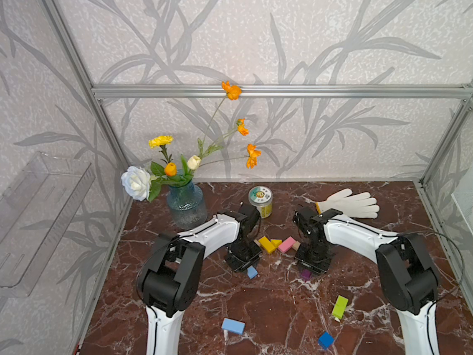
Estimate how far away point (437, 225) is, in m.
1.14
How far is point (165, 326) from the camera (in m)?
0.58
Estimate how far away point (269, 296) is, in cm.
92.9
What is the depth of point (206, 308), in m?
0.91
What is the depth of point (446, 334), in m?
0.87
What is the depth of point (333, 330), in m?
0.87
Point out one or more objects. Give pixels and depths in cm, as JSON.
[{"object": "lime green block", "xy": [340, 305], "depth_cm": 89.7}, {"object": "dark blue cube block", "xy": [325, 340], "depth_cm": 84.2}, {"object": "yellow rectangular block", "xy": [267, 244], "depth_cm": 103.5}, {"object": "pink rectangular block", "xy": [289, 243], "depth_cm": 103.7}, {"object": "white cotton glove", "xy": [362, 205], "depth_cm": 115.5}, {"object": "sunflower seed tin can", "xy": [258, 197], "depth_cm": 107.0}]
